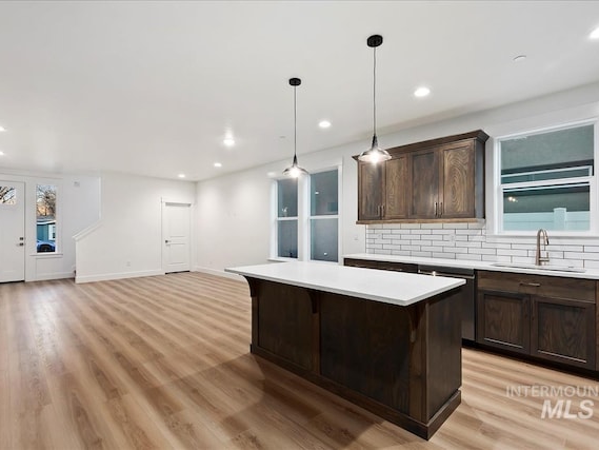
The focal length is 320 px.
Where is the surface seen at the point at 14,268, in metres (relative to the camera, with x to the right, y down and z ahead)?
(-6.71, 1.02, 7.43)

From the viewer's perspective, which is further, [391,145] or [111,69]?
[391,145]

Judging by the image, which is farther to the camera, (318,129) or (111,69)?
(318,129)

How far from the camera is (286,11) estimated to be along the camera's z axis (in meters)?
2.10

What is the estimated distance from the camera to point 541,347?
2907 millimetres

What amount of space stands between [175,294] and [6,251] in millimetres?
4600

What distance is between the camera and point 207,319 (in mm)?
4458

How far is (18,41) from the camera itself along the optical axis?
94.0 inches

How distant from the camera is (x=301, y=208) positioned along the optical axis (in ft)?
20.0

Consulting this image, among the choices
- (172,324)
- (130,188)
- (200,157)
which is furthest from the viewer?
(130,188)

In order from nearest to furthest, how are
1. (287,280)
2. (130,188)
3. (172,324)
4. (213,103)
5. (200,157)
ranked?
(287,280) < (213,103) < (172,324) < (200,157) < (130,188)

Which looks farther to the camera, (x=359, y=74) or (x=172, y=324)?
(x=172, y=324)

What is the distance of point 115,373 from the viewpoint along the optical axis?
9.36 ft

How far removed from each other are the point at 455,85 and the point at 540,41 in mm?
814

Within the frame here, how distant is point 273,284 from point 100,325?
9.19 feet

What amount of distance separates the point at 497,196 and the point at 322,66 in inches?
101

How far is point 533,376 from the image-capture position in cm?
276

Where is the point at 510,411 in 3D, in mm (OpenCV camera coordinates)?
(1482, 1313, 2233)

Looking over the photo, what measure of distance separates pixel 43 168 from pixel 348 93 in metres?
7.48

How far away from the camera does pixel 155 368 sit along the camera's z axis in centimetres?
296

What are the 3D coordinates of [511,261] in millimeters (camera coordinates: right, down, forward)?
(2399, 419, 3599)

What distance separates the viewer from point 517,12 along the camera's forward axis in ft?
6.93

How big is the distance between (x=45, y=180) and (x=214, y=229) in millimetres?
4191
